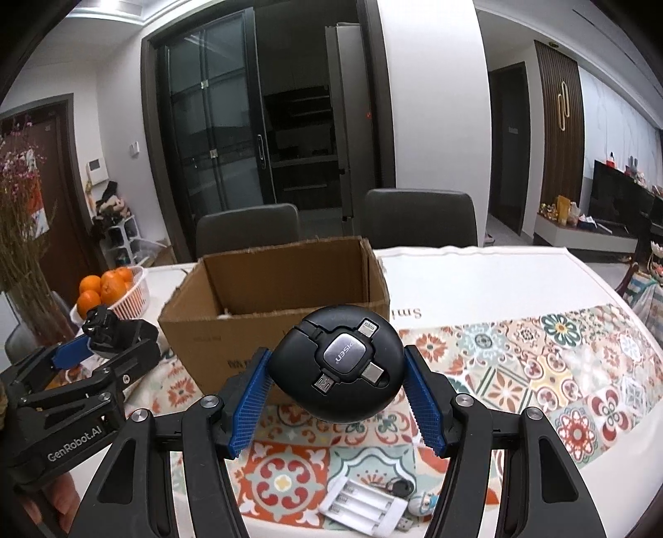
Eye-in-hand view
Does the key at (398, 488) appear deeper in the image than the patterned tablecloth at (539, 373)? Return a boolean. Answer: False
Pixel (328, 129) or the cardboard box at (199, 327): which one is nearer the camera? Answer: cardboard box at (199, 327)
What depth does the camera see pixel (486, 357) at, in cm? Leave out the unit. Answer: 30.9
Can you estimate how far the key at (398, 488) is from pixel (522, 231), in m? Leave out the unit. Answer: 3.063
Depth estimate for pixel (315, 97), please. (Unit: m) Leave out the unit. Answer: 1.260
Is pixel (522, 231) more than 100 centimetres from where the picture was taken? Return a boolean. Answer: True
